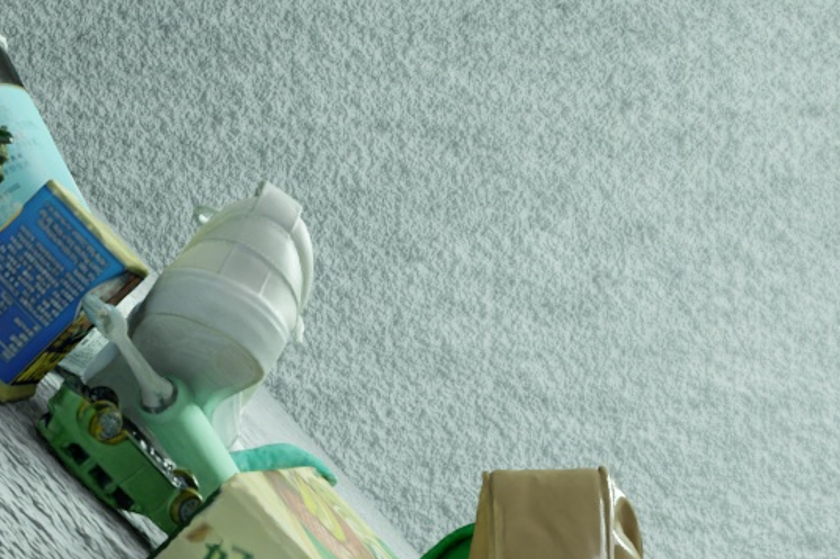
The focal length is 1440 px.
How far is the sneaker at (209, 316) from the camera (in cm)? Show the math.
Opposite edges: (298, 202), (158, 372)
Actual size parallel to the image plane ≈ 11.2 cm
Apparent size = √((298 - 158)² + (372 - 202)²) = 220 px
Distance = focal length × actual size / apparent size = 1440 × 11.2 / 220 = 73.3 cm
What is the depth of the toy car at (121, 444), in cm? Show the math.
Opposite edges: (54, 393), (183, 525)
Actual size parallel to the image plane ≈ 8.2 cm
Apparent size = √((183 - 54)² + (525 - 393)²) = 185 px
Distance = focal length × actual size / apparent size = 1440 × 8.2 / 185 = 63.8 cm
